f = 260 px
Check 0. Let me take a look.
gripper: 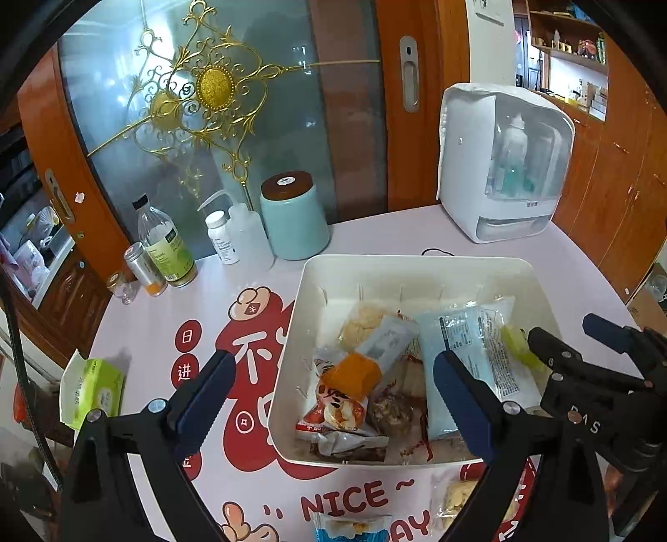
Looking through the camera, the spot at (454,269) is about 312 millimeters away.
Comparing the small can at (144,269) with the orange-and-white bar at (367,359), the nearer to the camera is the orange-and-white bar.
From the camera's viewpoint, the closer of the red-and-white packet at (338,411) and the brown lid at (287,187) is the red-and-white packet.
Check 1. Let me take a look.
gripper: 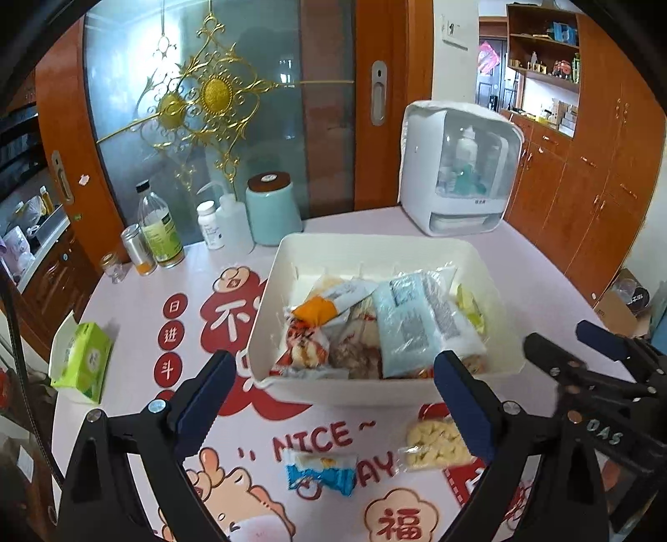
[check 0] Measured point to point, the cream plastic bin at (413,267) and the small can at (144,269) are 477 millimeters apart.
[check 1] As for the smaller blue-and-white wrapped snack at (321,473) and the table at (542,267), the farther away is the table.
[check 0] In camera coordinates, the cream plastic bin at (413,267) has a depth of 321 millimeters.
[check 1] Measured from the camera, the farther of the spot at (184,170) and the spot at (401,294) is the spot at (184,170).
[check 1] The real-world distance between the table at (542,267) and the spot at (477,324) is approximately 367 millimeters.
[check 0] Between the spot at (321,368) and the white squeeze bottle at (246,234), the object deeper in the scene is the white squeeze bottle at (246,234).
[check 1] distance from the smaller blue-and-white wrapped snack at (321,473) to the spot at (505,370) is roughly 246 millimeters
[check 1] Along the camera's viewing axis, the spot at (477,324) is 308 millimeters out.
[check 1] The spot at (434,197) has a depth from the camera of 459 millimeters.
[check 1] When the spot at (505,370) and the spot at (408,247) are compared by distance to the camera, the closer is the spot at (505,370).
